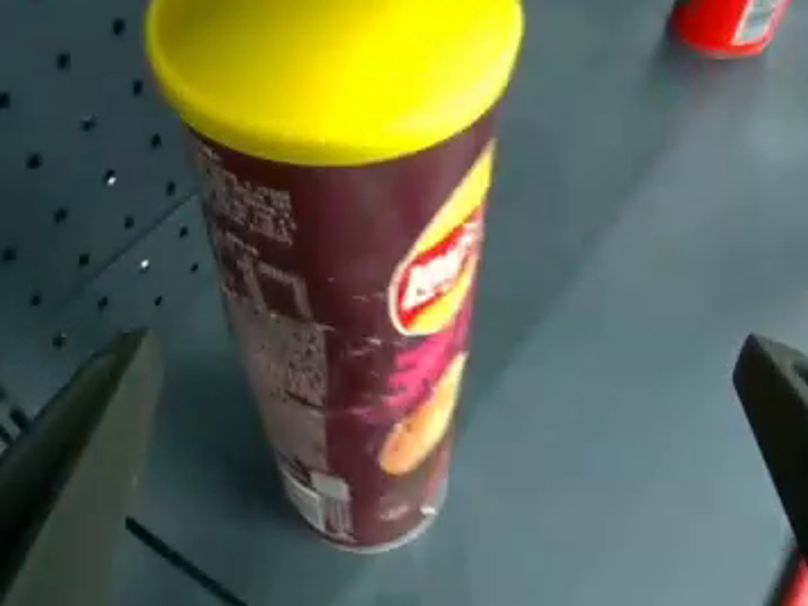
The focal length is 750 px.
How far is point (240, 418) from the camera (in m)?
0.333
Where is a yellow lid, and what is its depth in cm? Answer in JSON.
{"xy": [331, 67], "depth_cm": 13.3}
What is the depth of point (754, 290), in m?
0.371
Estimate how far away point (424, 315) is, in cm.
18.1
